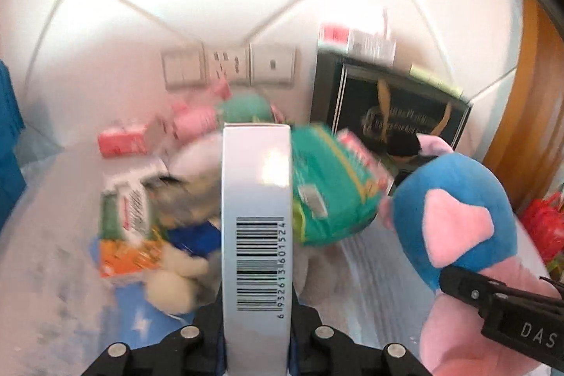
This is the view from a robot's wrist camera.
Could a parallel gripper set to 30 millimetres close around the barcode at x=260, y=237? yes
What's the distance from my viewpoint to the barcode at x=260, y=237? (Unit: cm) 7.5 centimetres
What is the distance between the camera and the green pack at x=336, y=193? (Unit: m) 0.210 metres
